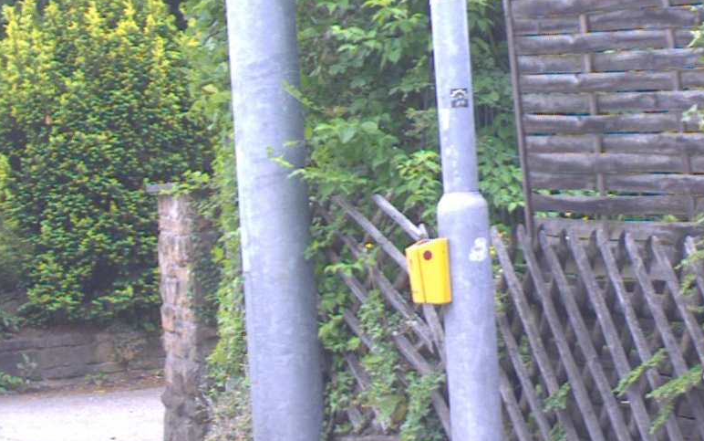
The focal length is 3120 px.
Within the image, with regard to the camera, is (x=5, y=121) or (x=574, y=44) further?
(x=5, y=121)

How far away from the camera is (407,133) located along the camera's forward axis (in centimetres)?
1129

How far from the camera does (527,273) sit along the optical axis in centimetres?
1017

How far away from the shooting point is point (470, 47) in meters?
11.1

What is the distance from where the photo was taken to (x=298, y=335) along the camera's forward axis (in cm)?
1128

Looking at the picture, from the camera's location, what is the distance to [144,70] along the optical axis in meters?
20.8

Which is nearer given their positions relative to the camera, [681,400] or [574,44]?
[681,400]

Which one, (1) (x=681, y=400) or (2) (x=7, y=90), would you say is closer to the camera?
(1) (x=681, y=400)

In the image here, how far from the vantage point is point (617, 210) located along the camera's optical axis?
11.2m

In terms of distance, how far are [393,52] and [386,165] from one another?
44 cm

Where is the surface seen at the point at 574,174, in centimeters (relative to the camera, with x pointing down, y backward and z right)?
(-14, -1002, 71)

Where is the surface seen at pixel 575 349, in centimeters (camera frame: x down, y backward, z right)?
(40, -991, 71)

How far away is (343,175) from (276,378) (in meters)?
0.77

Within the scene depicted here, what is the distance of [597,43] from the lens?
31.7 feet

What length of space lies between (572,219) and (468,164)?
993 millimetres

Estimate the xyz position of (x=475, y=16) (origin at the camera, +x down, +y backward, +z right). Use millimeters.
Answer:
(-741, -11467, 454)

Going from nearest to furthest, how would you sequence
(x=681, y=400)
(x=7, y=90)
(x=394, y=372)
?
(x=681, y=400)
(x=394, y=372)
(x=7, y=90)

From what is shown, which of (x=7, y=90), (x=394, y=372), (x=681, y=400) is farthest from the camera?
(x=7, y=90)

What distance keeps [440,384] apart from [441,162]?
2.56ft

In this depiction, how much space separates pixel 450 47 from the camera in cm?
1121

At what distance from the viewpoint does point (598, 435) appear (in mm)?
9742

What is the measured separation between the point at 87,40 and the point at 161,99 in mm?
781

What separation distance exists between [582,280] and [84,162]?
37.0ft
